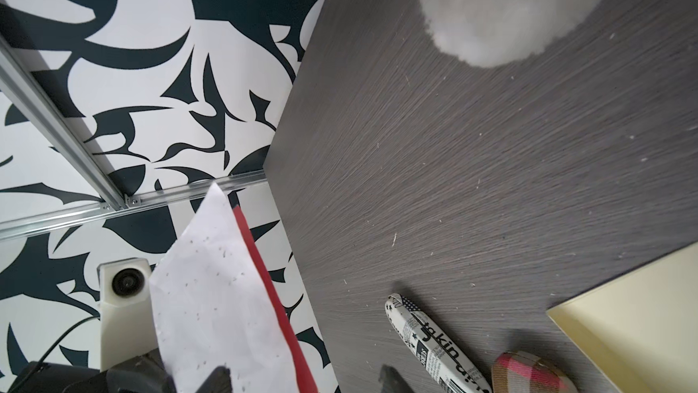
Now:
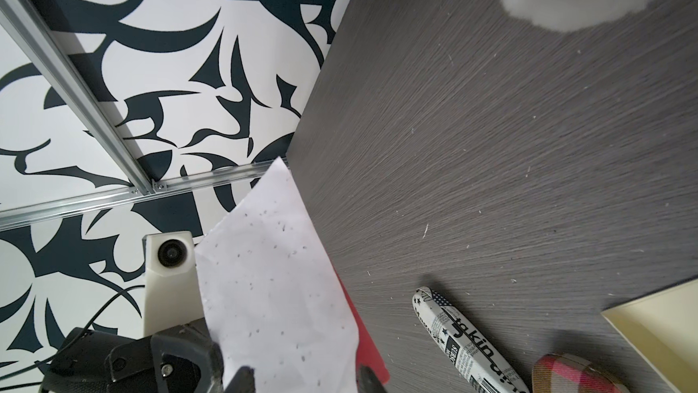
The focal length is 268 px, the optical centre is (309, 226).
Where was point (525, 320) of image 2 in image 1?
[485, 322]
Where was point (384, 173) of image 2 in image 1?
[354, 185]
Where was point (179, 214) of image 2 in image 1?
[154, 229]
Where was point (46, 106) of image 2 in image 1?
[8, 122]
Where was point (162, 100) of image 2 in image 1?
[133, 115]
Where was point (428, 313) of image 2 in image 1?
[399, 318]
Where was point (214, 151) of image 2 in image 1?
[189, 164]
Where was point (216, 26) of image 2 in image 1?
[186, 45]
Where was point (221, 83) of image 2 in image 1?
[194, 98]
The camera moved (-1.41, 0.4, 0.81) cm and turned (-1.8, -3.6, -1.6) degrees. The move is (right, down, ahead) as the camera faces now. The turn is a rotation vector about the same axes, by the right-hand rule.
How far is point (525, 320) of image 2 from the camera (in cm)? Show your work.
Match in image 1: (485, 322)
Lens distortion: small
Without the rotation = (485, 322) rotated by (1.8, 3.6, 1.6) degrees = (505, 322)
Shift in x = 505 - 525 = -20 px
Pixels from centre = 505 - 309 = 196 px
Depth = (focal length * move right - pixels from centre * move ahead) / shift = (268 * (-1.41) - 196 * 0.81) / (-20) = (-377.88 - 158.76) / (-20) = -536.64 / (-20) = 26.8 cm
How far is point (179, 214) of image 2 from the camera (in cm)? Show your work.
Match in image 1: (154, 229)
Lens distortion: small
Without the rotation = (154, 229) rotated by (1.8, 3.6, 1.6) degrees = (176, 217)
Shift in x = 176 - 179 = -3 px, too small to triangulate
Depth ~ 75.8 cm
